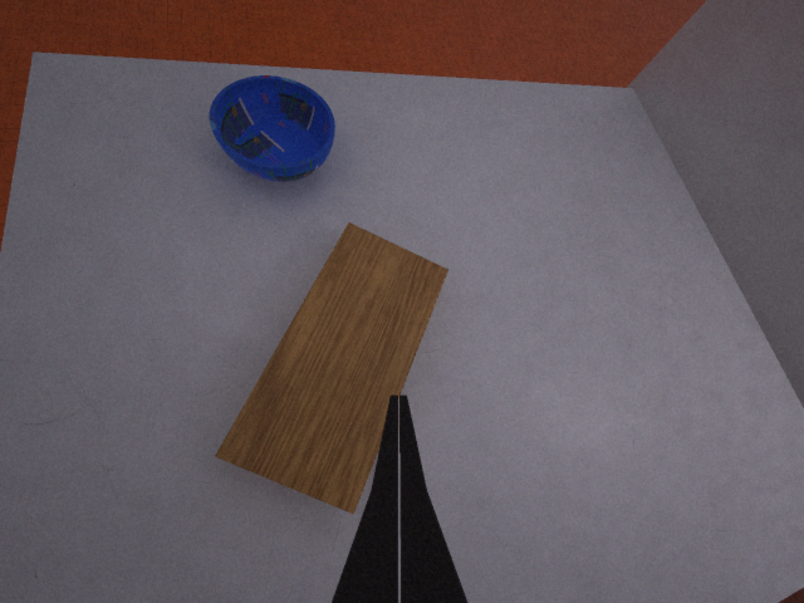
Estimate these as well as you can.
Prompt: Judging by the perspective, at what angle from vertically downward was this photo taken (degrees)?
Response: Roughly 22°

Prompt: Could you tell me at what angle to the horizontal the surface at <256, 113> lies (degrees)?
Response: Roughly 57°

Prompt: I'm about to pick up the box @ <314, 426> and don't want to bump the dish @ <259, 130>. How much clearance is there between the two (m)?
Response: Roughly 0.072 m

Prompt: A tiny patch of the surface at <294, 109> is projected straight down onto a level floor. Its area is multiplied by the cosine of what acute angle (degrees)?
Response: Roughly 61°

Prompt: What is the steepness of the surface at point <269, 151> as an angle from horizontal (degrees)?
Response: Roughly 0°

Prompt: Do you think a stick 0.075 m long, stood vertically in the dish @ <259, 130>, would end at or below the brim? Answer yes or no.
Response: No

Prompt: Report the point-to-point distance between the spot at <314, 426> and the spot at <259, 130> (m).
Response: Roughly 0.333 m

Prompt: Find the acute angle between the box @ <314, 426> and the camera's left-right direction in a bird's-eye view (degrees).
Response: Roughly 68°

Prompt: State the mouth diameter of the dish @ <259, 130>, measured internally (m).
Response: Roughly 0.113 m

